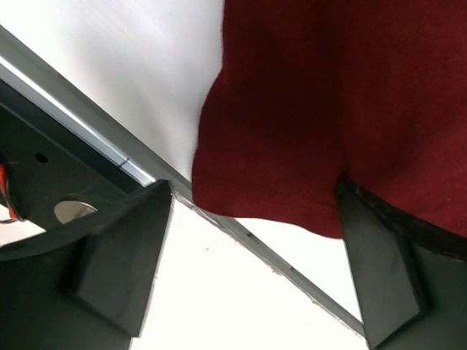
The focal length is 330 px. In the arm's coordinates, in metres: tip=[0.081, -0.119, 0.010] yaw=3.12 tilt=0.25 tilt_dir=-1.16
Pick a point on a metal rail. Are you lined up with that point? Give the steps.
Metal rail: at (68, 105)
Going straight down, the gripper lands at: (253, 182)
Gap right in the picture ≈ -0.083 m
Gap up in the picture ≈ 0.032 m
Picture right, in the arm's axes = (cos(yaw), sin(yaw)) = (cos(3.12), sin(3.12)) = (-1.000, 0.022)
Picture up, in the arm's axes = (-sin(yaw), cos(yaw)) = (-0.022, -1.000)
Move = gap right × picture right + gap up × picture up = -0.083 × (-1.000, 0.022) + 0.032 × (-0.022, -1.000) = (0.082, -0.034) m
New position = tip + move = (0.081, -0.119) + (0.082, -0.034) = (0.163, -0.153) m
Distance to move = √(0.082² + (-0.034)²) = 0.089 m
Lined up (within 0.02 m)? 0.089 ≥ 0.02, so no
